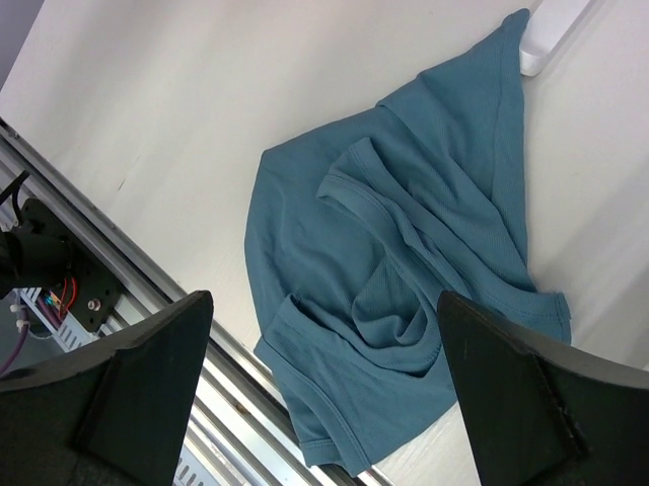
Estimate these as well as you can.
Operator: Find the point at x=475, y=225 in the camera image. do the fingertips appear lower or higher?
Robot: lower
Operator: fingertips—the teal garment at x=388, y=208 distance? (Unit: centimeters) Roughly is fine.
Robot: 17
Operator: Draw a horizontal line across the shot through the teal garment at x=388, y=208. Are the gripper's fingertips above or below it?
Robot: below
